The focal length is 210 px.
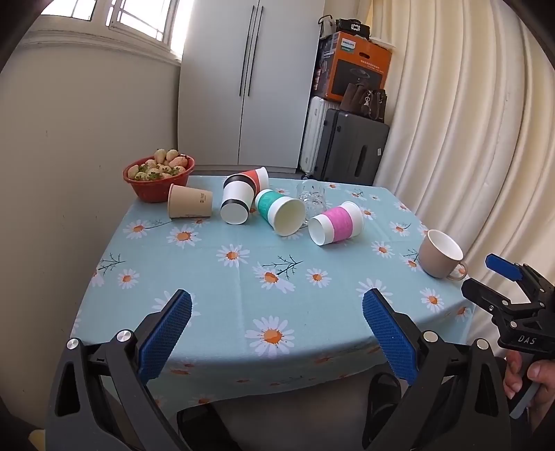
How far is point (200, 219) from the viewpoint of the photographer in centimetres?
41.8

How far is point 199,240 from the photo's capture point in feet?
1.209

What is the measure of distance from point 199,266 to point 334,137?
4.072 ft

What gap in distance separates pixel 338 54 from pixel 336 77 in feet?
0.571

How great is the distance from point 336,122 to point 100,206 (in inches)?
52.86

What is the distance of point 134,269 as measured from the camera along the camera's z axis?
0.939ft

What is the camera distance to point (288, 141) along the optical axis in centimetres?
164.4

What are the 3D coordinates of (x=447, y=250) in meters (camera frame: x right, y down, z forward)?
(0.388, 0.043, 0.378)

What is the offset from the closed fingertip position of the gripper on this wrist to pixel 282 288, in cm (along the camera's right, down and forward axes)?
(0.6, 4.9, 18.0)

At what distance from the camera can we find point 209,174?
5.274 ft

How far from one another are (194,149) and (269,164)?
0.635m

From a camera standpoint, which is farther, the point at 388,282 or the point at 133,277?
the point at 388,282

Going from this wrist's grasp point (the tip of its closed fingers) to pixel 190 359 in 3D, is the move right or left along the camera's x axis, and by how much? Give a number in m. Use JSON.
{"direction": "left", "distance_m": 0.103}

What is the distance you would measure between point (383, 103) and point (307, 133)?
66.8cm

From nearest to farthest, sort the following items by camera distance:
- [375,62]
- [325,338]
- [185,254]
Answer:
[325,338]
[185,254]
[375,62]

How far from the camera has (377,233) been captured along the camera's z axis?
18.45 inches

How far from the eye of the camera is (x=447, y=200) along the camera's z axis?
84.6cm

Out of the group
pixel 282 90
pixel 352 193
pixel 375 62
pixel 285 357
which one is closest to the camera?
pixel 285 357

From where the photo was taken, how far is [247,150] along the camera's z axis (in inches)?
64.27

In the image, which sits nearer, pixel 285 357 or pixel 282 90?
pixel 285 357

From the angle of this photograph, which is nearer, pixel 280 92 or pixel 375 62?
pixel 375 62

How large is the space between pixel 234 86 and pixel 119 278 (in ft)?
5.043

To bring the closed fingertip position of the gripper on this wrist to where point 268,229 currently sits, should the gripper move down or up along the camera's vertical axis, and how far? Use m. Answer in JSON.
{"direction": "up", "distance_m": 0.040}

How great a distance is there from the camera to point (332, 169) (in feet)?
4.392

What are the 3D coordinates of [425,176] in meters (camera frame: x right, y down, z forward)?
(0.833, -0.313, 0.976)

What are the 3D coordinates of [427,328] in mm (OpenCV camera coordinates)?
(282, 182, 304)

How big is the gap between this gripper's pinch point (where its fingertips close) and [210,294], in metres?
0.186
